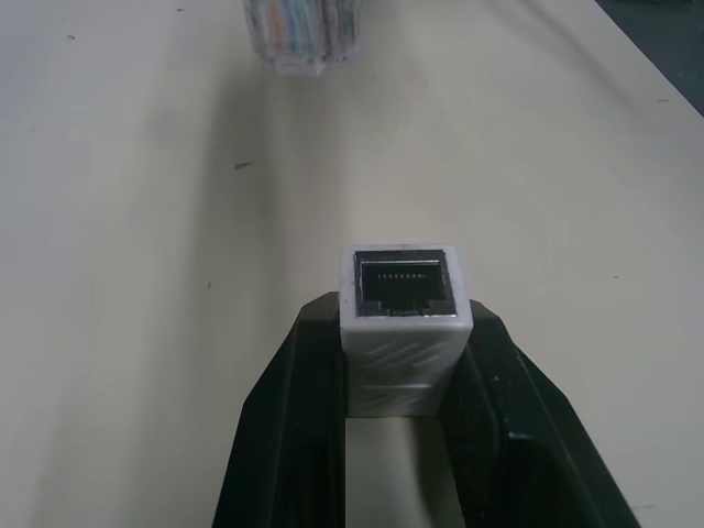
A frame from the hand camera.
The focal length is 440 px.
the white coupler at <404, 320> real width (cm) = 2.1
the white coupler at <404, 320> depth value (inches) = 2.7
